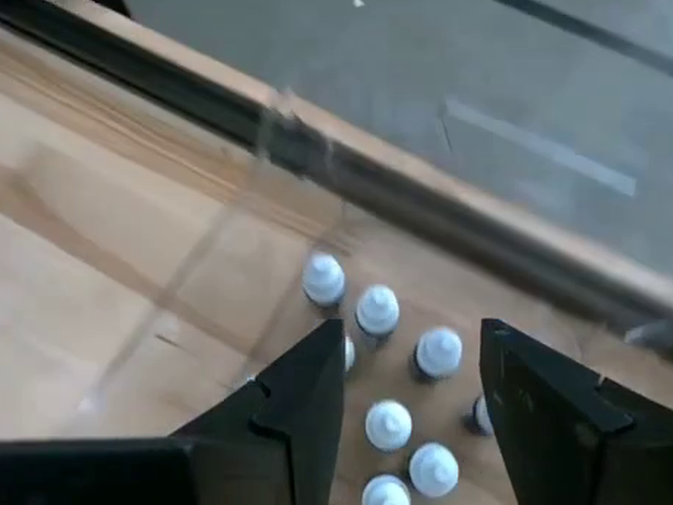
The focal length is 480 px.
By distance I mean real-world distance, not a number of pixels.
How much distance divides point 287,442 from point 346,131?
0.731 ft

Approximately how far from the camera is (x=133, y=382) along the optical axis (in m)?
0.222

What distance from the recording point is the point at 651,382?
219mm

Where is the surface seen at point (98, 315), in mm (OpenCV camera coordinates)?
(-113, 30, 234)

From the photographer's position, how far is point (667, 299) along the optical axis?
227 mm

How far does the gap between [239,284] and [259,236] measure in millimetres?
27

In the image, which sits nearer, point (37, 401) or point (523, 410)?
point (523, 410)

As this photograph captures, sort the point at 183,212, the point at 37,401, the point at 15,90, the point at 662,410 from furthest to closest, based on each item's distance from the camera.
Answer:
the point at 15,90 > the point at 183,212 > the point at 37,401 > the point at 662,410

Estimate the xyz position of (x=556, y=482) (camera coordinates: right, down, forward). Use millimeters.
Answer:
(33, 35, 68)

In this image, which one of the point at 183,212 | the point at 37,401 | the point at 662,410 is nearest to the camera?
the point at 662,410

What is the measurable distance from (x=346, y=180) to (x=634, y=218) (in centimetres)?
16.1

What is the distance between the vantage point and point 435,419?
213mm

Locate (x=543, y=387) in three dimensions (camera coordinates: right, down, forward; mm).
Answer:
(32, 21, 71)

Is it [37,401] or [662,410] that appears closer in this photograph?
[662,410]

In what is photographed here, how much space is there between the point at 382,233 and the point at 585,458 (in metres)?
0.190

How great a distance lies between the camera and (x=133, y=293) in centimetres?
23.8

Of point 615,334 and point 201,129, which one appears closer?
point 615,334

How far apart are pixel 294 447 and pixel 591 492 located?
0.040 m

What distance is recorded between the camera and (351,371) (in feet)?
0.729

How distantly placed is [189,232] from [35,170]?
0.301ft

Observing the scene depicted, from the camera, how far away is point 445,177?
250mm

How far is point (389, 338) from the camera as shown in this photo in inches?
8.94

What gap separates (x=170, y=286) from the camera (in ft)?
0.784
